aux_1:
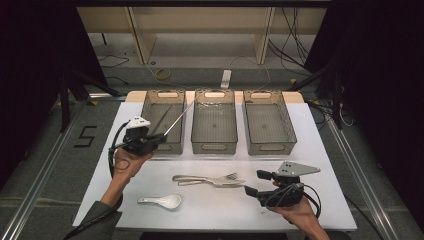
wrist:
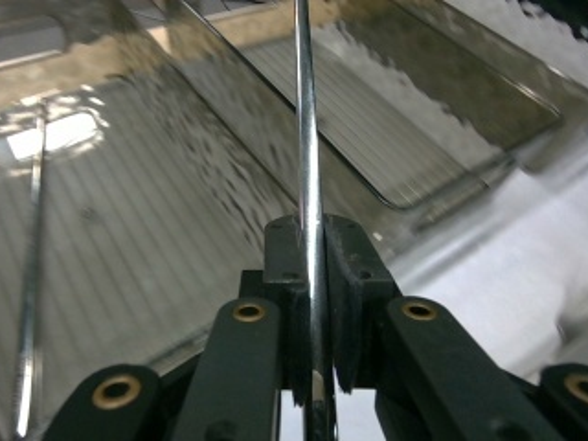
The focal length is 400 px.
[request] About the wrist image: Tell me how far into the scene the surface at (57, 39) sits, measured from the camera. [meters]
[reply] 0.282 m
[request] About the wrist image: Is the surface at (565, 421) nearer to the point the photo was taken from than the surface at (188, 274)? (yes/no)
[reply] Yes
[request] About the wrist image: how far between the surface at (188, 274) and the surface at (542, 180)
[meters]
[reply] 0.288 m
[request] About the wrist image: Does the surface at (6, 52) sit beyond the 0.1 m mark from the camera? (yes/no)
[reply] Yes
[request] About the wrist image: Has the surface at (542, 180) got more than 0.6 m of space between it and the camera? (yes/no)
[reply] No
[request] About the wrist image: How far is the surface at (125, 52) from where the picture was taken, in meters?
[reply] 0.292 m
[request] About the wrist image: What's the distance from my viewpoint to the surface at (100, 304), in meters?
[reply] 0.213 m
